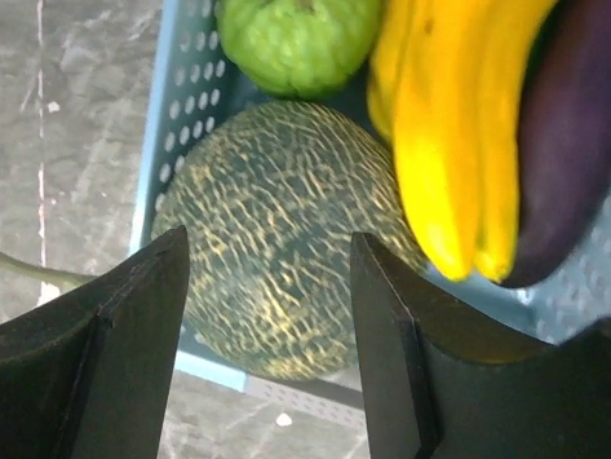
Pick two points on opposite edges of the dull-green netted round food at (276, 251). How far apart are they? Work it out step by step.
Actual span: about 10.4 cm
Opposite edges: (209, 347), (363, 129)
Span in pixels = sqrt((363 - 209)^2 + (347 - 129)^2) = 267 px
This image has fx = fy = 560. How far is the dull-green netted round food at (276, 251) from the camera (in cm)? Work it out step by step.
Depth = focal length * actual span / span in pixels = 560 * 10.4 / 267 = 21.8 cm
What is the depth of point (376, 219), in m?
0.204
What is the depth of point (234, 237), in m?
0.206
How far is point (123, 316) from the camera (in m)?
0.091
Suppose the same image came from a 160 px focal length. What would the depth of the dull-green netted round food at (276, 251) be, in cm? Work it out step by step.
Depth = focal length * actual span / span in pixels = 160 * 10.4 / 267 = 6.2 cm
